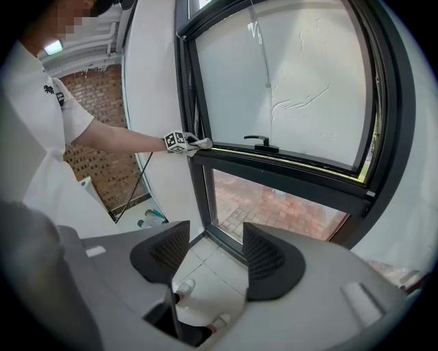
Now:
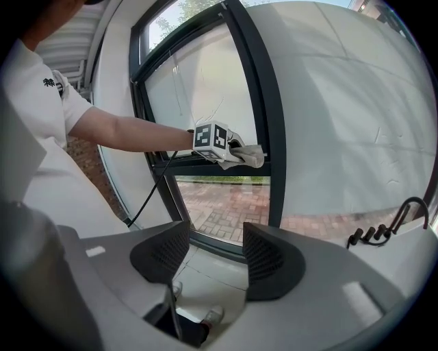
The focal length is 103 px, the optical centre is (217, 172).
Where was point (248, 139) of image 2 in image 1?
[342, 156]
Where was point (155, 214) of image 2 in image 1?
[182, 204]
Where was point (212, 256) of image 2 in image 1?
[232, 260]
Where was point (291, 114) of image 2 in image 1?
out of view
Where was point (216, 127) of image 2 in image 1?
moved
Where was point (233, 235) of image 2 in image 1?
hidden
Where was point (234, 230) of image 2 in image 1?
hidden
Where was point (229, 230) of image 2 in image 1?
hidden
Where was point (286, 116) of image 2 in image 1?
out of view
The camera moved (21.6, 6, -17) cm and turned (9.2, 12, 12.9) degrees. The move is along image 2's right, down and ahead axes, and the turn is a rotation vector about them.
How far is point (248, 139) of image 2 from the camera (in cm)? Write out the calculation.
In image 1: (342, 156)
Lens distortion: too large to triangulate
Depth ≈ 50.3 cm
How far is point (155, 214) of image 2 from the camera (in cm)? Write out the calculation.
In image 1: (182, 204)
Lens distortion: too large to triangulate
Depth ≈ 82.2 cm
